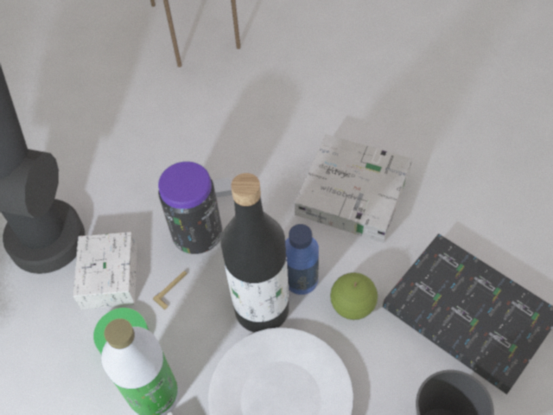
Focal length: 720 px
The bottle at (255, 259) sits eight hundred nine millimetres from the camera.
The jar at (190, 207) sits nine hundred thirty-eight millimetres from the camera.
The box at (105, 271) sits nine hundred eighty-six millimetres from the camera.
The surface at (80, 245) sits one thousand nine millimetres from the camera.
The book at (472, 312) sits nine hundred fifty millimetres from the camera.
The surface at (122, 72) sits one thousand two hundred forty-five millimetres from the camera.
